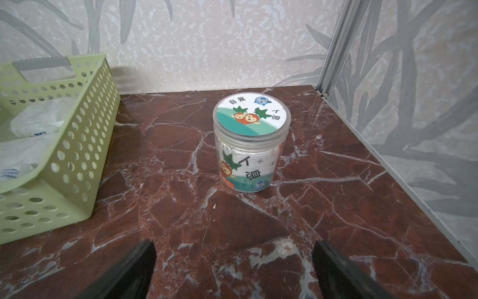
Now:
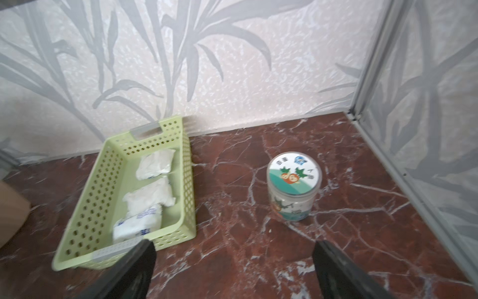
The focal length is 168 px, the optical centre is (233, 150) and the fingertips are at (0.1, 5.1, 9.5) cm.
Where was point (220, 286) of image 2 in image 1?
out of view
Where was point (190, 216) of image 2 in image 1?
[79, 181]
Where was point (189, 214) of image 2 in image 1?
[80, 178]
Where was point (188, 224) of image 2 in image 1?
[69, 192]
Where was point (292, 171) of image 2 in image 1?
[250, 111]
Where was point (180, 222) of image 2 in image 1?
[25, 175]
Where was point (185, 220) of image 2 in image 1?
[54, 180]
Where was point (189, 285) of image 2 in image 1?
out of view
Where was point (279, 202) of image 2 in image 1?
[229, 158]
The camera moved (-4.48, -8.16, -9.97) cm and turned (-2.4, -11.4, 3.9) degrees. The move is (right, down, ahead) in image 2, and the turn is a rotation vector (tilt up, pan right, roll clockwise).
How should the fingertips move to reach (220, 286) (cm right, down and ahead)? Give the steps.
Same point in image 1: out of view, so can't triangulate
Estimated depth ≈ 26.6 cm
Right of the camera ≈ -2.1 cm
Down from the camera ≈ 20.0 cm
From the fingertips = (right, down, depth) - fingertips = (-2.1, 20.0, 26.6) - (0.1, 5.1, 9.5) = (-2.2, 14.9, 17.1) cm
Between the fingers? no
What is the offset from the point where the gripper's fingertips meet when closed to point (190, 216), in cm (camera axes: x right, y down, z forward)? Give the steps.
Same point in image 1: (79, 181)
Lens distortion: small
With the camera's turn undone = (79, 181) rotated by (2.4, 11.4, -3.9) degrees = (134, 178)
Parallax in x = 134 - 190 = -56 px
Pixels from centre = 134 - 233 = -99 px
Depth = (focal length · move right - pixels from centre · move ahead) / parallax = (168 · (-4.48) - (-99) · (-9.97)) / (-56) = (-752.64 - 987.03) / (-56) = -1739.67 / (-56) = 31.1 cm
Right of the camera ≈ -8.1 cm
Down from the camera ≈ 11.3 cm
From the fingertips = (right, down, depth) - fingertips = (-8.1, 11.3, 31.1) - (0.1, 5.1, 9.5) = (-8.2, 6.2, 21.6) cm
Between the fingers? no
